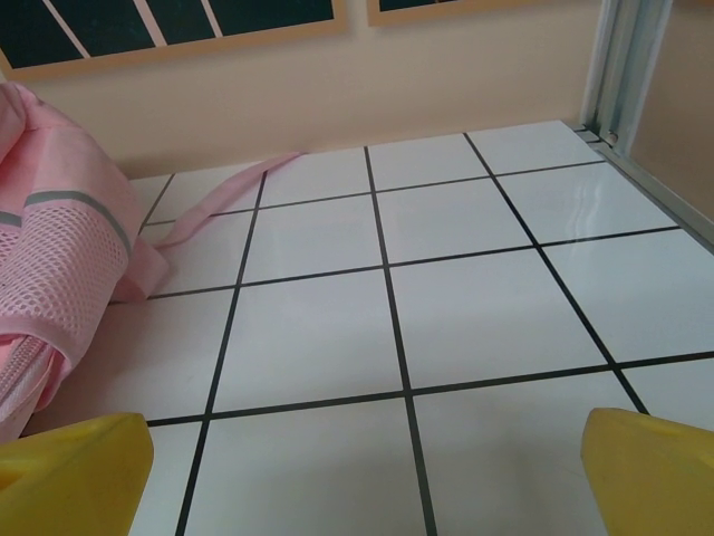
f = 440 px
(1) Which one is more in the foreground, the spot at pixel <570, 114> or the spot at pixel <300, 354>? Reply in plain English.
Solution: Of the two, the spot at pixel <570, 114> and the spot at pixel <300, 354>, the one nearest the camera is the spot at pixel <300, 354>.
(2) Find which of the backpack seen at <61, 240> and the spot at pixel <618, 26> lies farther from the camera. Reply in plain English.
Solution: Comparing the backpack seen at <61, 240> with the spot at pixel <618, 26>, the object at greater depth is the spot at pixel <618, 26>.
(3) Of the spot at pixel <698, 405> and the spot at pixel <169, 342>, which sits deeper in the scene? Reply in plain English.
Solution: For the spot at pixel <698, 405> versus the spot at pixel <169, 342>, the deeper object is the spot at pixel <169, 342>.
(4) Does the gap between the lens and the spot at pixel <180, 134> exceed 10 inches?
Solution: Yes
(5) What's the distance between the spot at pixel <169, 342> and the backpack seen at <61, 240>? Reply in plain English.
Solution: A straight line from the spot at pixel <169, 342> to the backpack seen at <61, 240> would be 3.3 inches long.
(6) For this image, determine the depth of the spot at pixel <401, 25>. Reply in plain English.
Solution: The spot at pixel <401, 25> lies at roughly 16.2 inches from the camera.
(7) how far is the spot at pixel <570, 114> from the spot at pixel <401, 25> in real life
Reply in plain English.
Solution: The distance separating the spot at pixel <401, 25> and the spot at pixel <570, 114> is roughly 8.1 inches.
